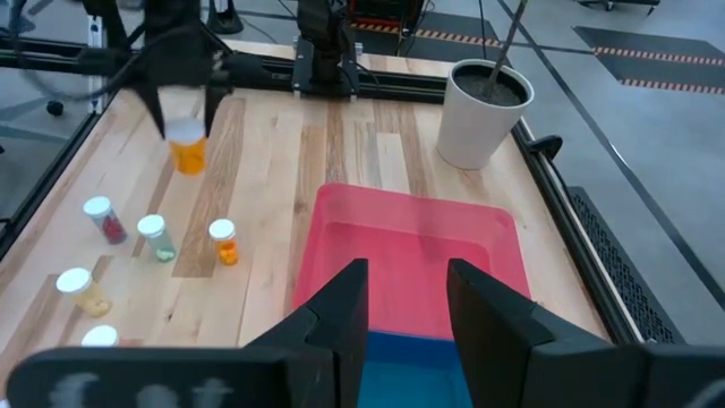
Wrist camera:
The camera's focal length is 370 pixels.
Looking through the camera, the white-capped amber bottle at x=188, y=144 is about 448 mm away.
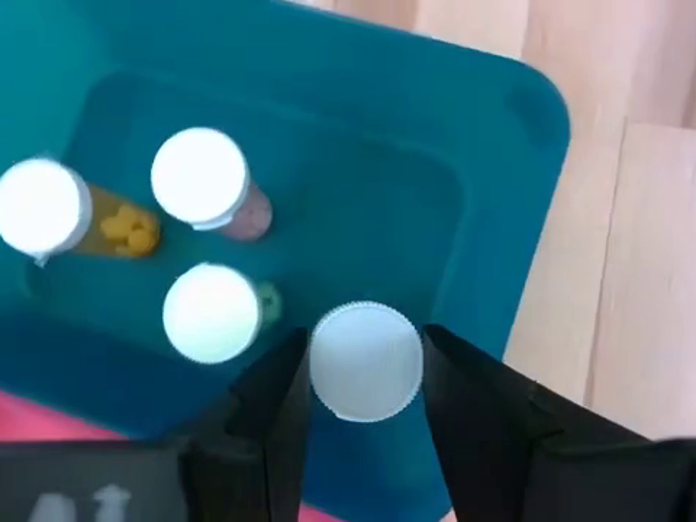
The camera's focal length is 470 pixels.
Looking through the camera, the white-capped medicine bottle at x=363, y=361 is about 104 mm away.
